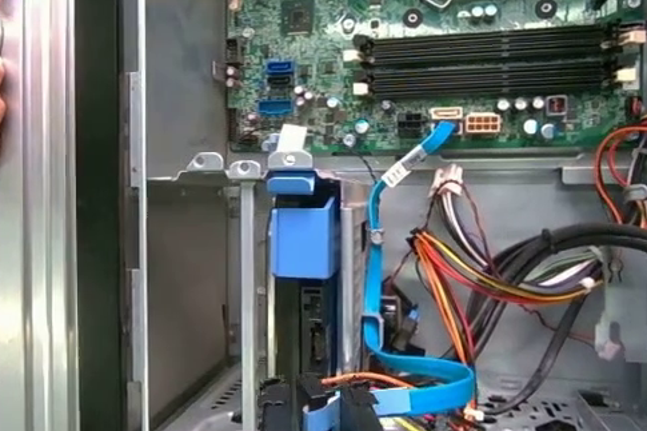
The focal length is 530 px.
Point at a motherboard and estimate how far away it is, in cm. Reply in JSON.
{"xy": [402, 4], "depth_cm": 32.8}
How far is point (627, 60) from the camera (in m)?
0.278
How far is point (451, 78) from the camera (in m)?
0.317
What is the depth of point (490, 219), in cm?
32.6
